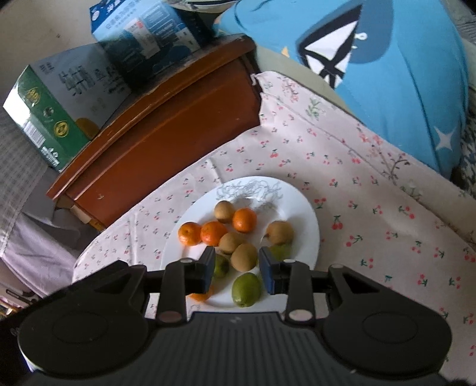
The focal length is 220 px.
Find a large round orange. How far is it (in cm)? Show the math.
Position in the image: (245, 219)
Edges: (244, 207), (244, 232)
Apparent size = 232 - 207 = 25 px
Actual size ~ 2.8 cm
Distance from the camera = focal length * actual size / apparent size = 220 * 2.8 / 25 = 24.6 cm
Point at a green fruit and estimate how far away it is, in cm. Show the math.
Position in the image: (247, 286)
Edges: (231, 289), (261, 289)
Apparent size = 261 - 231 = 30 px
Actual size ~ 2.8 cm
Distance from the camera = focal length * actual size / apparent size = 220 * 2.8 / 30 = 20.5 cm
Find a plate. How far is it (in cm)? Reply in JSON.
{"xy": [275, 200], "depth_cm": 26.3}
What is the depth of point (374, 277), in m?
0.16
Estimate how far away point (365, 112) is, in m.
0.14
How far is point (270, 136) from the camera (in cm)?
35.5
